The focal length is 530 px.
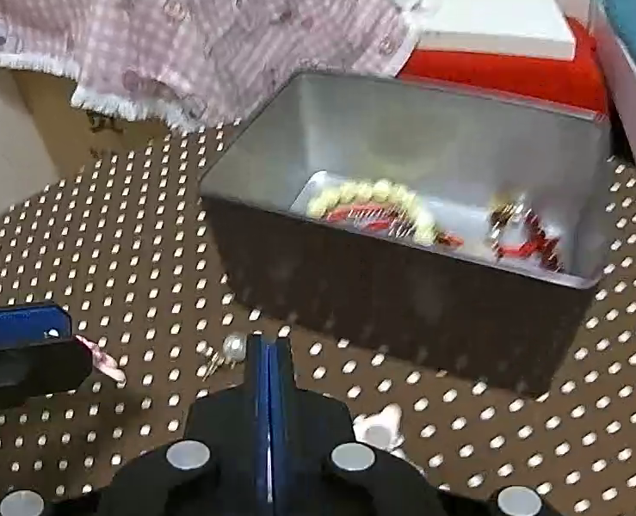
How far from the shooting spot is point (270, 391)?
0.104 metres

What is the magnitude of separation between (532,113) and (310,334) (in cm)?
13.2

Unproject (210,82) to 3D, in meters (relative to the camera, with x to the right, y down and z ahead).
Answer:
(-0.160, -0.264, 0.761)

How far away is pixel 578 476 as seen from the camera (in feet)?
0.547

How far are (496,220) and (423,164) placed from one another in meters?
0.045

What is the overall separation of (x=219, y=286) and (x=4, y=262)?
13.7 cm

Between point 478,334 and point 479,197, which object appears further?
point 479,197

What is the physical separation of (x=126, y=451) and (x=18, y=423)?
0.057 meters

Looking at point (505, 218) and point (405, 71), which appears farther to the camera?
point (405, 71)

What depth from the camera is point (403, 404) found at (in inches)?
7.76

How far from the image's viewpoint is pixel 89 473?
184mm

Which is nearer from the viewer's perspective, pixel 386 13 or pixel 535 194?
pixel 535 194

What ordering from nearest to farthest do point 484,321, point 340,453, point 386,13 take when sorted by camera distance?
point 340,453
point 484,321
point 386,13

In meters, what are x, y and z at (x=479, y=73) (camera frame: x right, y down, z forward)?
(0.365, -0.399, 1.088)

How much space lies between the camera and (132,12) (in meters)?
0.658

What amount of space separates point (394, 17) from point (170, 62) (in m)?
0.583

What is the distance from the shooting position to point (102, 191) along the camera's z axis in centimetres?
30.5

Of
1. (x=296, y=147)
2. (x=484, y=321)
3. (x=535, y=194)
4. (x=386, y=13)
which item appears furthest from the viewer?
(x=386, y=13)

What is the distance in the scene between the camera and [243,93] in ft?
2.998

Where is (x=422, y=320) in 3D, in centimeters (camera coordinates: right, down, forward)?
(3.7, 2.2, 18.4)

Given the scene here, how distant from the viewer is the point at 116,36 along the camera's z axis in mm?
660

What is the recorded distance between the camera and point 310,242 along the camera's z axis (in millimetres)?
180
